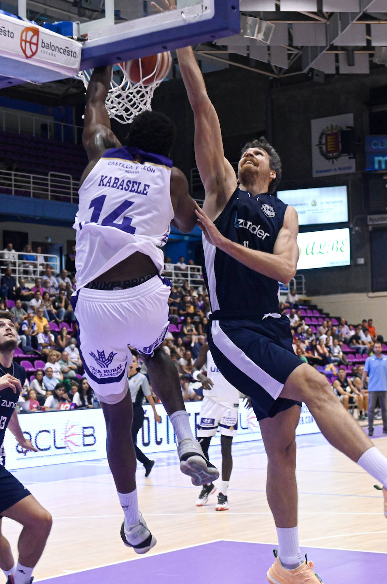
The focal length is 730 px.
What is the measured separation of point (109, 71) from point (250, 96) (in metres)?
25.8

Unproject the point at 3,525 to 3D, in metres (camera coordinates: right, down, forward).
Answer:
(-2.07, 2.53, 7.91)

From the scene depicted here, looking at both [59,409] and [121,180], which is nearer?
[121,180]

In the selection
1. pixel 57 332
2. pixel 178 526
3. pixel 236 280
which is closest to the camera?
pixel 236 280

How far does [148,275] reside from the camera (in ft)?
12.1

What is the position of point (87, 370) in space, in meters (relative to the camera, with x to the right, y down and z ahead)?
(-0.55, 0.41, 3.79)

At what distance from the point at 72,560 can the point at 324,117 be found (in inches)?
943

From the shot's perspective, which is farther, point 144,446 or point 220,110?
point 220,110

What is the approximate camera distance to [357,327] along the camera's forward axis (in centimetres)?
2439

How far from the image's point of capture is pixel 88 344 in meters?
3.68

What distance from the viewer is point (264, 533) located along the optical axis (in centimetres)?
686

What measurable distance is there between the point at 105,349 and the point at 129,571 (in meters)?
2.73

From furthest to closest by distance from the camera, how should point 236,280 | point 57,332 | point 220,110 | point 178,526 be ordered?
point 220,110, point 57,332, point 178,526, point 236,280

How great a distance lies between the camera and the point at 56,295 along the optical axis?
689 inches

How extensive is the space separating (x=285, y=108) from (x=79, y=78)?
24857 millimetres

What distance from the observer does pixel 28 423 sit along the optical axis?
11242 mm

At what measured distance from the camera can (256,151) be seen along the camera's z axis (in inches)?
182

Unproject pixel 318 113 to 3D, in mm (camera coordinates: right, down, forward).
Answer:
(4758, -6816, 27781)

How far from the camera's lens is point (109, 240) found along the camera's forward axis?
3.56m

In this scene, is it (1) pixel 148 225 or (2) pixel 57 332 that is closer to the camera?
(1) pixel 148 225

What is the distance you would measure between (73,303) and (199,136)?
132 centimetres

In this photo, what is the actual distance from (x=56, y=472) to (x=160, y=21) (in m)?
9.15

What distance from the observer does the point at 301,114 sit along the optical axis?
2802 centimetres
